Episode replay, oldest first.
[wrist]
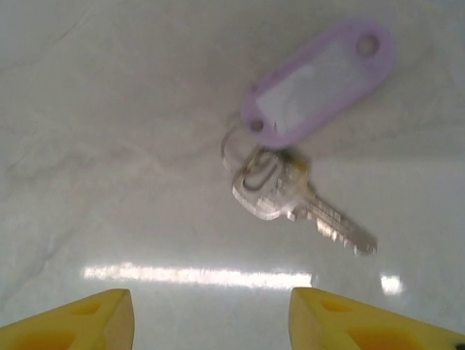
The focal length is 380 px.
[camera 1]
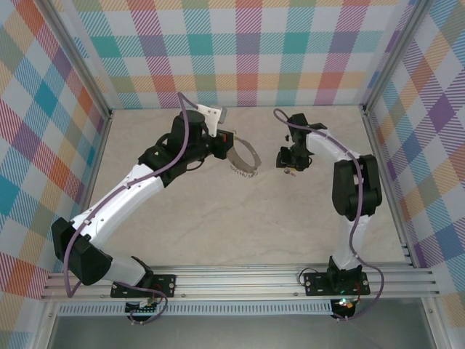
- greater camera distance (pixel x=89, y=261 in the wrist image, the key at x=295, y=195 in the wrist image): pixel x=89, y=261 in the wrist image
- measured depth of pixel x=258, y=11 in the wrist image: 113 mm
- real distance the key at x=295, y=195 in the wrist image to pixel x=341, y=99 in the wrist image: 35 mm
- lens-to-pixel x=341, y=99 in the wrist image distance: 118 mm
